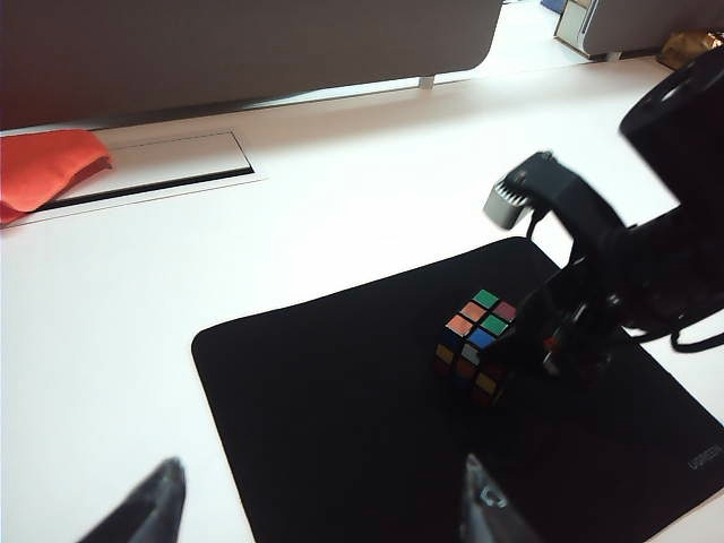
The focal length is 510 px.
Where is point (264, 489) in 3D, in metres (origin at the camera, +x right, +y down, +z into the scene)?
(-0.072, 0.145, 0.346)

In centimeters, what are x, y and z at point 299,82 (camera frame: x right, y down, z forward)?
(-9.6, -25.3, 68.3)

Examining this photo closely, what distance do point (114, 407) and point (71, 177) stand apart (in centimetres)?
28.1

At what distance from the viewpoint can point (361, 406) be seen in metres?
0.396

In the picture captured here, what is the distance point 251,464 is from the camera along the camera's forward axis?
0.357 metres

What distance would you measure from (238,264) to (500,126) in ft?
1.459

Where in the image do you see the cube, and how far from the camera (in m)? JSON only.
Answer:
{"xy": [475, 345], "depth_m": 0.376}

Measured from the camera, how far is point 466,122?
0.734m

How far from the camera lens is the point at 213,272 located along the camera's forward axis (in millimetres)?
481

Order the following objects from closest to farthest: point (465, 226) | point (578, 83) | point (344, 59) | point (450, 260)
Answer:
point (450, 260) < point (465, 226) < point (344, 59) < point (578, 83)

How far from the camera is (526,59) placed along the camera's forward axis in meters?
0.915

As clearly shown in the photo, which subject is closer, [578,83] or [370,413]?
[370,413]

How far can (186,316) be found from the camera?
0.443 meters

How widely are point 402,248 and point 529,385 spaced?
0.616 feet

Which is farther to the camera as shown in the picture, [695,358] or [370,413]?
[695,358]

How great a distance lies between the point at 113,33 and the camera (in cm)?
54.6

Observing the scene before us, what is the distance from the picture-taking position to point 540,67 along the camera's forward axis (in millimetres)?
896

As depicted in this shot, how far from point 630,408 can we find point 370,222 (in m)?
0.302
